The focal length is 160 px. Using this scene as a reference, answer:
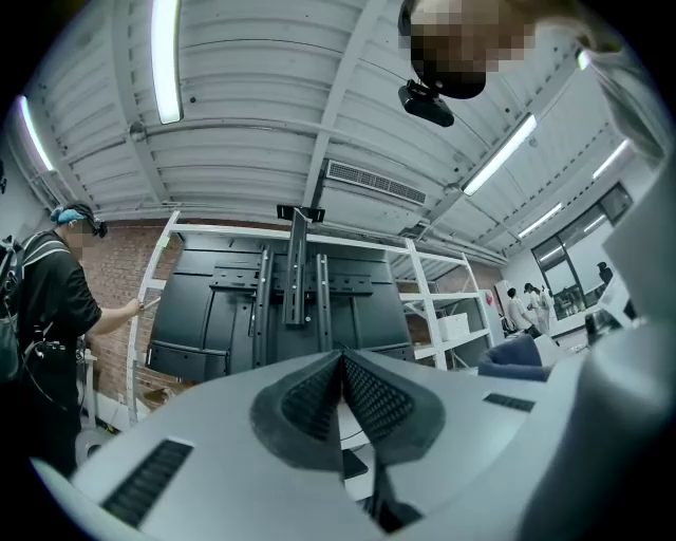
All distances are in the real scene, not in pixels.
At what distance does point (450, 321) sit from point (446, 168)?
181.8 centimetres

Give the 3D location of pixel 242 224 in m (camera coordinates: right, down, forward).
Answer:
(-1.264, -0.622, 1.882)

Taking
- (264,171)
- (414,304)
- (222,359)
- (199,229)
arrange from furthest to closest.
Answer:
(264,171), (414,304), (199,229), (222,359)

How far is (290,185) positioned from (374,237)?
1296 mm

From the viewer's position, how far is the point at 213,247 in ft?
2.23

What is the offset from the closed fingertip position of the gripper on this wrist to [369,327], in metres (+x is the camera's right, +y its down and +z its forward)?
(0.130, 0.194, 0.571)

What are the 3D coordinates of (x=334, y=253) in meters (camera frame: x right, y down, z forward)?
(-0.021, -0.100, 0.861)

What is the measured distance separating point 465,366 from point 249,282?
2.37 metres

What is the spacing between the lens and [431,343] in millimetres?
1019

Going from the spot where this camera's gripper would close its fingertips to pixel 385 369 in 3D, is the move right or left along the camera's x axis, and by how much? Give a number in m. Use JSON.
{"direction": "right", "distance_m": 0.018}

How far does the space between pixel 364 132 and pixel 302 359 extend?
6.206 feet

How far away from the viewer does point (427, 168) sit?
1594 millimetres

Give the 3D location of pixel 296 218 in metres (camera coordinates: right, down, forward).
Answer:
(-0.206, -0.263, 0.751)

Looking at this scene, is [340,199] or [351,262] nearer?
[351,262]

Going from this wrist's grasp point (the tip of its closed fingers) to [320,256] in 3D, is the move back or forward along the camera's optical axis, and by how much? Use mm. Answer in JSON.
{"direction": "forward", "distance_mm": 529}

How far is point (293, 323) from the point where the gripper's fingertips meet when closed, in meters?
0.47

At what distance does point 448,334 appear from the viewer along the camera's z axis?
3.798 ft

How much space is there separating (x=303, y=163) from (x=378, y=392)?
77.66 inches

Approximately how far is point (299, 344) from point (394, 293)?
53.6cm

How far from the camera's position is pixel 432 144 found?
1.33m

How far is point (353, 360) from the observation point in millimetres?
97

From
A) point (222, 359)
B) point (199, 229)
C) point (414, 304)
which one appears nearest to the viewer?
point (222, 359)

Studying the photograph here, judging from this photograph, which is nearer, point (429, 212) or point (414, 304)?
point (414, 304)

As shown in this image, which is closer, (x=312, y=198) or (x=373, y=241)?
(x=312, y=198)

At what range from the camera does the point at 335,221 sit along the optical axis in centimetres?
194.3

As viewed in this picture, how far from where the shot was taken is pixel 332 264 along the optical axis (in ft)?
2.67

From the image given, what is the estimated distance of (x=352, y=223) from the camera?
1.99 meters
